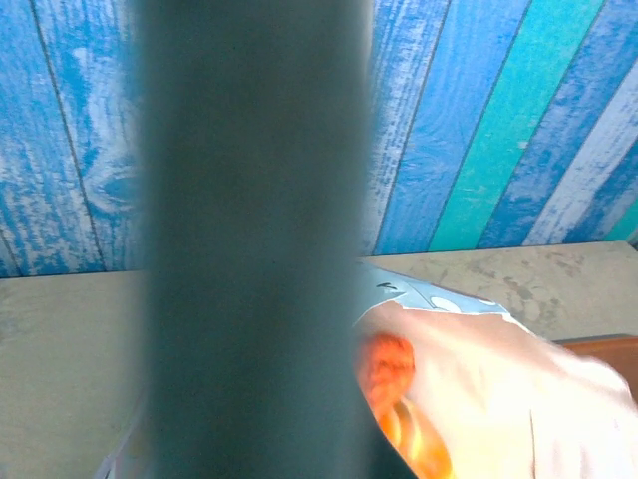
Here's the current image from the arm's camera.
Input: Taking depth into account, what's the distance between the spot at pixel (521, 234) and the spot at pixel (107, 262)?
Output: 64.5 cm
Input: How far do you reckon the spot at pixel (394, 215) is from the spot at pixel (593, 127)?
Output: 30.8 cm
Input: Which is farther from the spot the photo was taken from, the spot at pixel (107, 262) or the spot at pixel (100, 332)?
Output: The spot at pixel (107, 262)
